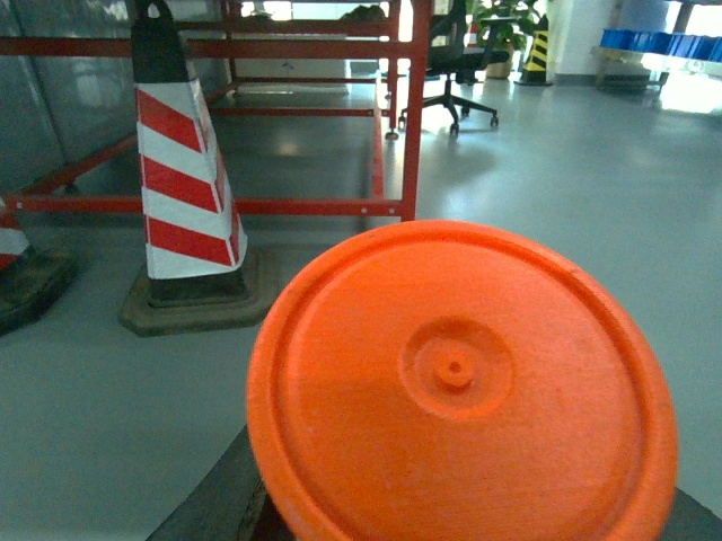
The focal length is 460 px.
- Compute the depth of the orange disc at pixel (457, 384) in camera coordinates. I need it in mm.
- 64 mm, roughly.
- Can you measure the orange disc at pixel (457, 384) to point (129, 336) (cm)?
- Roughly 112.3 cm in a straight line.
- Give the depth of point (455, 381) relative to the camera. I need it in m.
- Point (455, 381) sits about 0.064 m away.
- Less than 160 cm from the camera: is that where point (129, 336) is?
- Yep.
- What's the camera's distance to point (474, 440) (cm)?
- About 6.4 cm.
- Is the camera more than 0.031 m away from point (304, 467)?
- Yep.
